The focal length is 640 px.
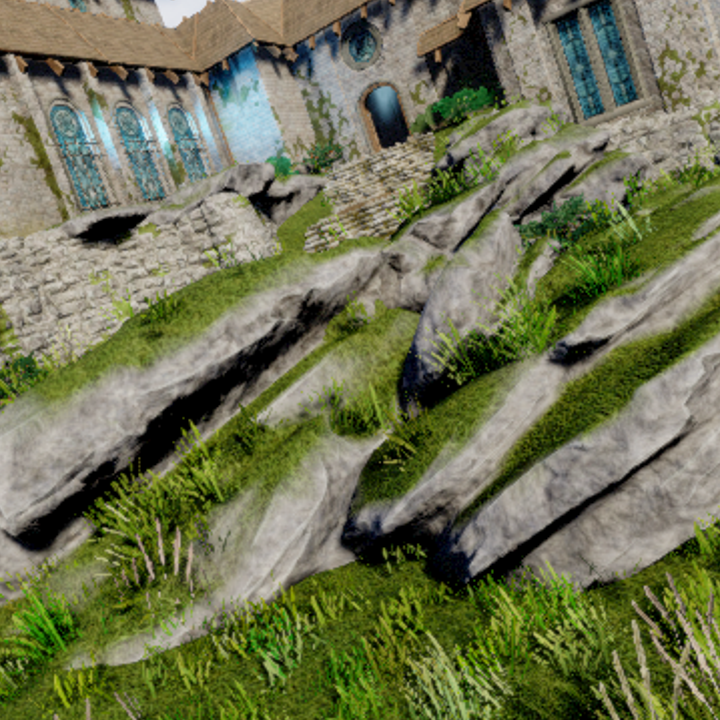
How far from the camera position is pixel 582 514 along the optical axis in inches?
251

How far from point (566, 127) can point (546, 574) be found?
14712 millimetres

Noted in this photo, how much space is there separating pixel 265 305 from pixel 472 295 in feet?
9.97

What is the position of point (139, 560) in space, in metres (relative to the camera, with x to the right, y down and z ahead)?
(-2.63, 2.34, 7.46)

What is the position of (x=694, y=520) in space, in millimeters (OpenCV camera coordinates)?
(2945, 1407, 6264)

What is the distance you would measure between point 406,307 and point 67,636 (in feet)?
21.4

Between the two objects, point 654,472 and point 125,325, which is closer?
point 654,472

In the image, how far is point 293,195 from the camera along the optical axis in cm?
2291

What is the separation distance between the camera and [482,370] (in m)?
7.87

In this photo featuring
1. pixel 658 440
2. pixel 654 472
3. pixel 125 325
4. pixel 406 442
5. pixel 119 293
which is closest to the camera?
pixel 658 440

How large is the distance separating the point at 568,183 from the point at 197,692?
571 inches

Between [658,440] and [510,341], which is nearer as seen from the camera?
[658,440]

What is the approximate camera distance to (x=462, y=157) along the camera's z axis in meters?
18.7

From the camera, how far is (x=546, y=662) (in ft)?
18.3

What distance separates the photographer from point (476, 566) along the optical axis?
6354 millimetres

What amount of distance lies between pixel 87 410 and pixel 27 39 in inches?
699

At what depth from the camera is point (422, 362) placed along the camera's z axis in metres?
8.30

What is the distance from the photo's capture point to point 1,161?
18.0 meters

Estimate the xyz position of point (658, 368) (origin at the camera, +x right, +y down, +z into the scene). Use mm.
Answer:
(2588, 44, 6039)

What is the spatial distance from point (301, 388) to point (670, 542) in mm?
5009

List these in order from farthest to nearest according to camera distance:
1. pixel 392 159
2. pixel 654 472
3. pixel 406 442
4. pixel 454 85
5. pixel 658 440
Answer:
1. pixel 454 85
2. pixel 392 159
3. pixel 406 442
4. pixel 654 472
5. pixel 658 440

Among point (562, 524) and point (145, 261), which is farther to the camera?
point (145, 261)

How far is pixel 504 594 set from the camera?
20.0ft
